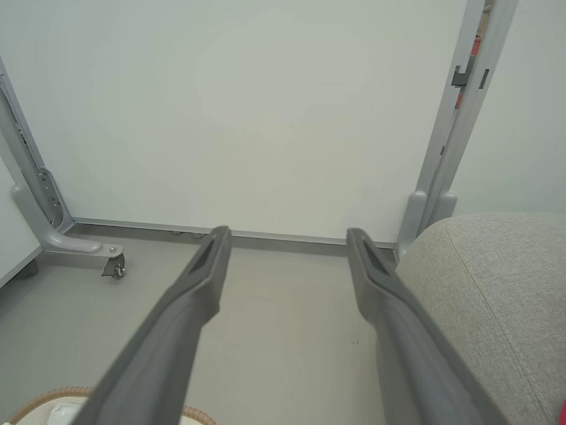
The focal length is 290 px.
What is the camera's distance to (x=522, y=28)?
493mm

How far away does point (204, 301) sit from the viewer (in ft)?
0.276

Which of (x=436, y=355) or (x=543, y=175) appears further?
(x=543, y=175)

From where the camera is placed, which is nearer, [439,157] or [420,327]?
[420,327]

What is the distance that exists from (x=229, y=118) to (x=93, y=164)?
15.58 inches

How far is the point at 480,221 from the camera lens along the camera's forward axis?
0.398m

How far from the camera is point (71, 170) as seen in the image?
748 mm

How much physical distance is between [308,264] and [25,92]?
809mm

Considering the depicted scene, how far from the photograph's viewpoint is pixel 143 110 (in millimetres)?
641

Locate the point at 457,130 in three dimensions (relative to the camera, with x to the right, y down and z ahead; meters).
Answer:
(0.361, -0.169, 0.601)

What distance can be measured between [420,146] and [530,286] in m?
0.401

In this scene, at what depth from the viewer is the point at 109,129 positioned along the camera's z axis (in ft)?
2.216

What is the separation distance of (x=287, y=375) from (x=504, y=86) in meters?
0.689

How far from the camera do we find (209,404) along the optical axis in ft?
1.649

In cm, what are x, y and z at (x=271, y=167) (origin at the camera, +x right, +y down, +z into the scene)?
(-2.8, -10.6, 68.6)

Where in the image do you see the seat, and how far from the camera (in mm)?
[508,288], 295 mm

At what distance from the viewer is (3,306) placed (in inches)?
26.29
